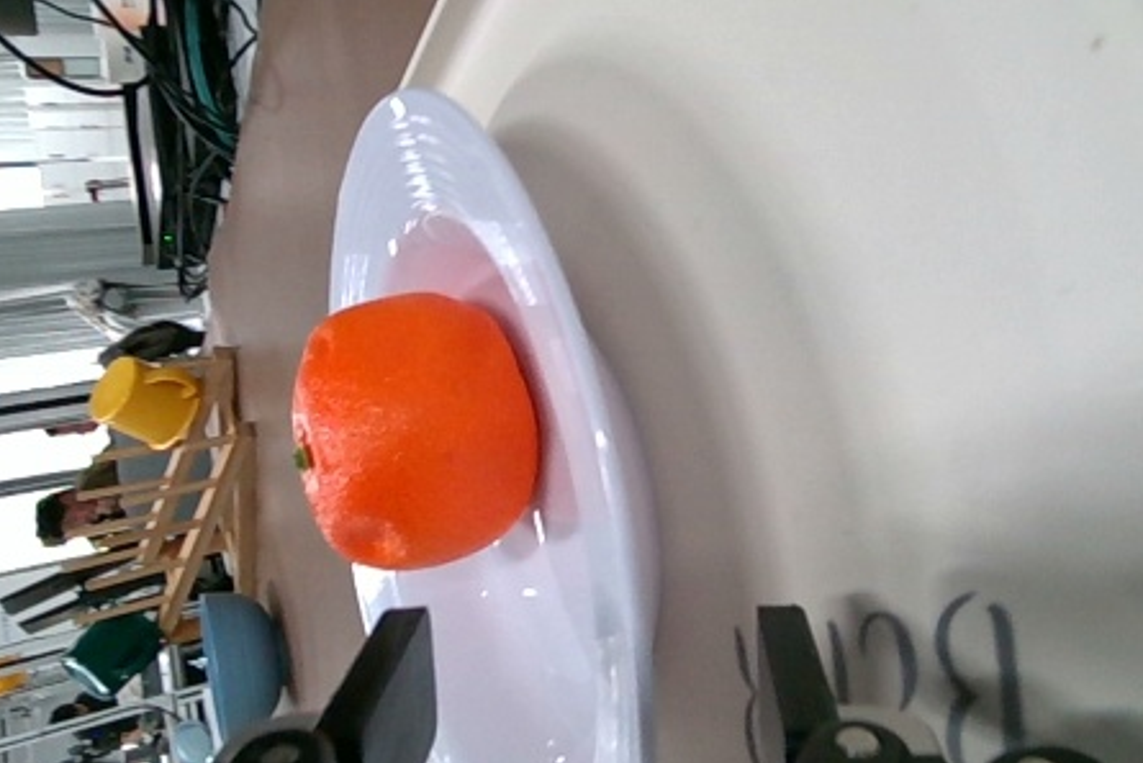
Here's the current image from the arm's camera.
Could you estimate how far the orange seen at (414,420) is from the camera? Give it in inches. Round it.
9 inches.

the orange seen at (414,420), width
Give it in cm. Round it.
6 centimetres.

